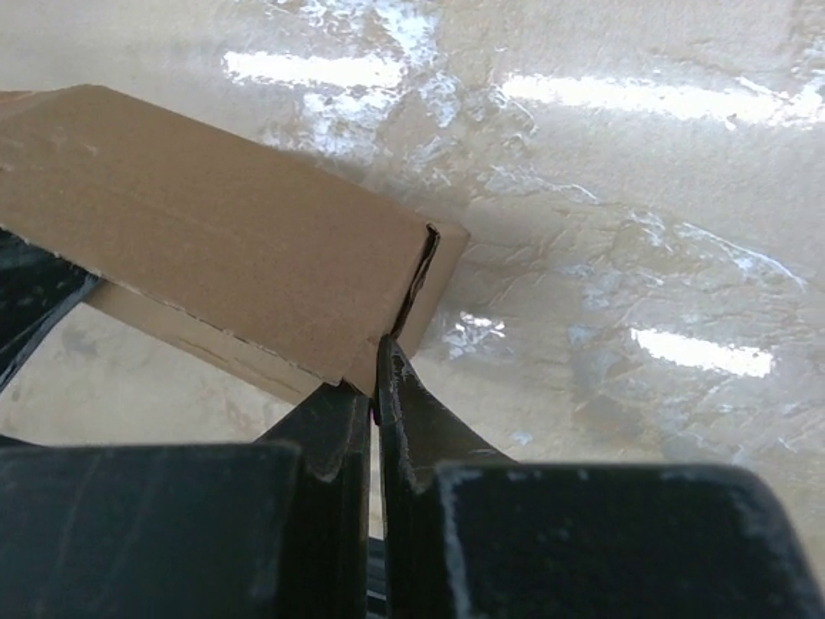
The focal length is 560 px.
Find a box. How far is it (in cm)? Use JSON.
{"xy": [241, 254], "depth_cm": 12.0}
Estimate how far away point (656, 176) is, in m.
0.215
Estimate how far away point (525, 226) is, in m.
0.232
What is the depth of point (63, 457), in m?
0.034
